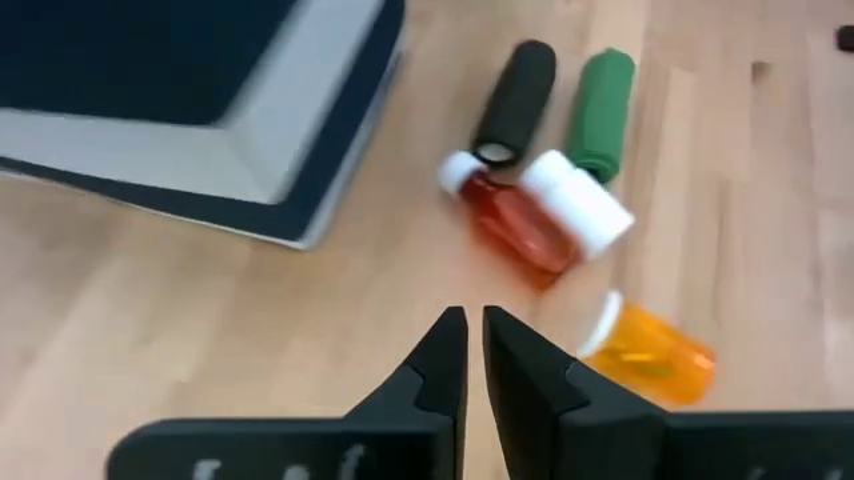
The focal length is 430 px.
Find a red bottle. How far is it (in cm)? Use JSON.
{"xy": [511, 219], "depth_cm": 27.8}
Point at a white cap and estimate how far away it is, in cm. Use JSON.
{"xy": [461, 166], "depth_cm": 29.5}
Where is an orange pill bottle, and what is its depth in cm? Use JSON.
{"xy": [635, 348], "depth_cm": 24.6}
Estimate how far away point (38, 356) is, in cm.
26.1
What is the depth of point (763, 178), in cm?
33.6
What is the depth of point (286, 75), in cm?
17.3
